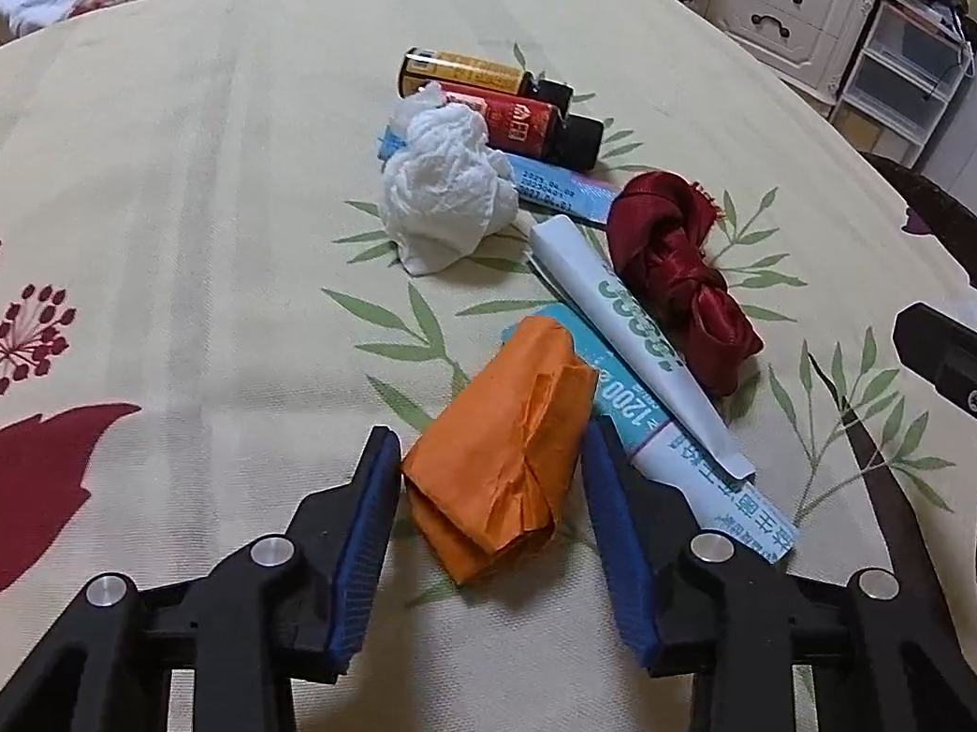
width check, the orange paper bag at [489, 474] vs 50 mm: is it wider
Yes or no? No
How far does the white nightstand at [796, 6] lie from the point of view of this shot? The white nightstand at [796, 6] sits about 1314 mm away.
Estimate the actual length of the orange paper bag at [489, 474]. It comes to about 51 mm.
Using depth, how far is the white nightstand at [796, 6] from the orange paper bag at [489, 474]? Looks like 1727 mm.
